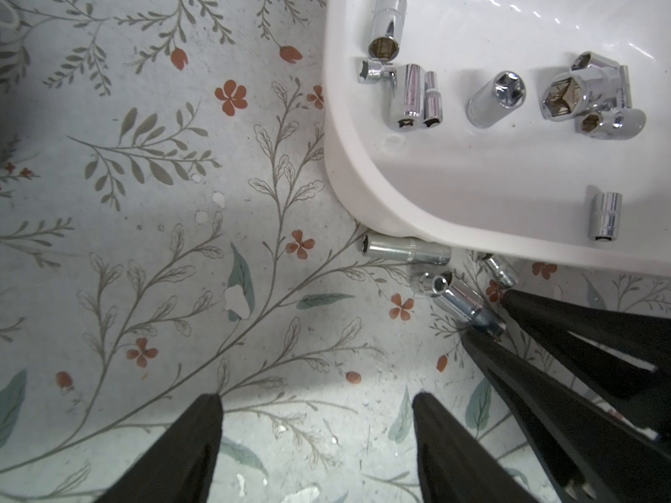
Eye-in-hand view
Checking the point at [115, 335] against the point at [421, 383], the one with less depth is the point at [115, 335].
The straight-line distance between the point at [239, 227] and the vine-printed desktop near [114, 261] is 58 mm.
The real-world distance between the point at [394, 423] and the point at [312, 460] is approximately 44 mm.
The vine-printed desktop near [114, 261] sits 127 mm from the camera.
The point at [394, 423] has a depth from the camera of 146 mm.
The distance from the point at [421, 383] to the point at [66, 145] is 205 mm.
